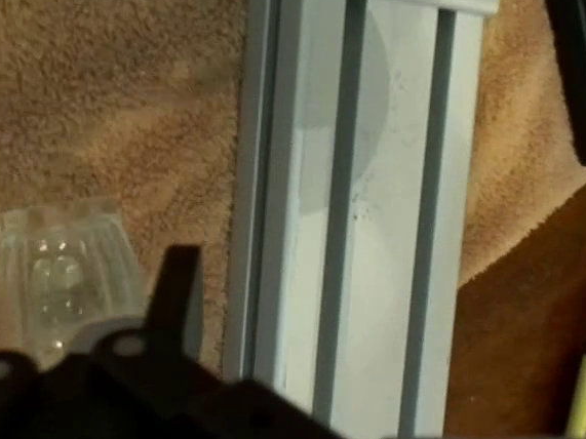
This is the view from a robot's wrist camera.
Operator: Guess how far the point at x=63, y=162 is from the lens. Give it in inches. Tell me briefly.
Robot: Estimated at 9.2 inches.
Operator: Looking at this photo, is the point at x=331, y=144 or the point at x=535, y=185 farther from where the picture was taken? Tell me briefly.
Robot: Farther: the point at x=535, y=185
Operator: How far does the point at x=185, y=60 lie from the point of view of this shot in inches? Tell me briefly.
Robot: I'd say 9.9 inches.
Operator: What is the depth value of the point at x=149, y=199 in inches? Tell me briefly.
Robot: Approximately 10.0 inches.
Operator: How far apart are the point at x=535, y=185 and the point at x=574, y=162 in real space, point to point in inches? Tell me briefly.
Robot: About 1.2 inches, straight-line.
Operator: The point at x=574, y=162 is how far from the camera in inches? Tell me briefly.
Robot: 14.6 inches, roughly.
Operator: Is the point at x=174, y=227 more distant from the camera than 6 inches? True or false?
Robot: true
